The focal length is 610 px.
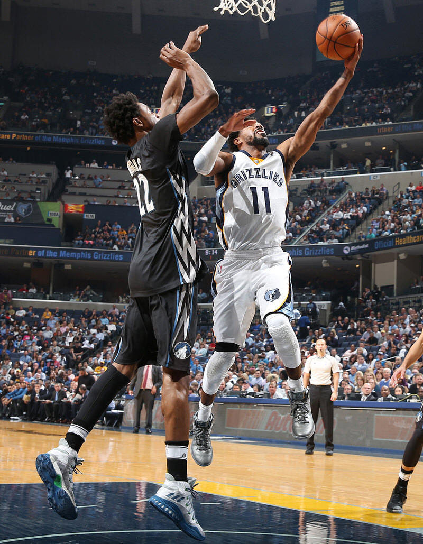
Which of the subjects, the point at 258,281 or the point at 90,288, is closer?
the point at 258,281

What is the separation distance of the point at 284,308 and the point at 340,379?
33.9 feet

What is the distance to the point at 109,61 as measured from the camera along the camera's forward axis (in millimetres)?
42562

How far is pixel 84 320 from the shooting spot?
2844cm

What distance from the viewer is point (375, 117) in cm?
3388

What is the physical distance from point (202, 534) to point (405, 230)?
2340 cm

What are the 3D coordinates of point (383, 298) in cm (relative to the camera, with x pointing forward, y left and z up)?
(2464, -691, -108)

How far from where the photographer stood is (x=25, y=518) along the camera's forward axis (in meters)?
3.58

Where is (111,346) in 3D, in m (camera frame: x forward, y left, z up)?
(25.19, 4.09, -3.04)

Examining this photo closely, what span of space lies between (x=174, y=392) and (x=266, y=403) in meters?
11.3

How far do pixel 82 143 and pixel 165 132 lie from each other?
3480cm

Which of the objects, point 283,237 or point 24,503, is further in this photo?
point 283,237

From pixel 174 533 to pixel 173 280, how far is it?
1.42 meters

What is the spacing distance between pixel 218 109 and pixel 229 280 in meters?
37.4

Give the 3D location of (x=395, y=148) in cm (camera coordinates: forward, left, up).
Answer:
(3353, -1007, 673)

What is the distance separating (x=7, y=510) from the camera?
3797 millimetres

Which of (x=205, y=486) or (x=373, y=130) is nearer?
(x=205, y=486)

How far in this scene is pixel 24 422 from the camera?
1744 centimetres

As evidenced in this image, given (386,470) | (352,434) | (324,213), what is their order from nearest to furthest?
1. (386,470)
2. (352,434)
3. (324,213)

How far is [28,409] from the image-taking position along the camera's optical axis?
18.2 meters

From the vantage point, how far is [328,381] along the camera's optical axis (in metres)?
10.6

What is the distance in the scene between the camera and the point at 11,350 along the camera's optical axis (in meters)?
25.8

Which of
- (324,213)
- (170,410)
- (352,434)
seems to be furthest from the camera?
(324,213)
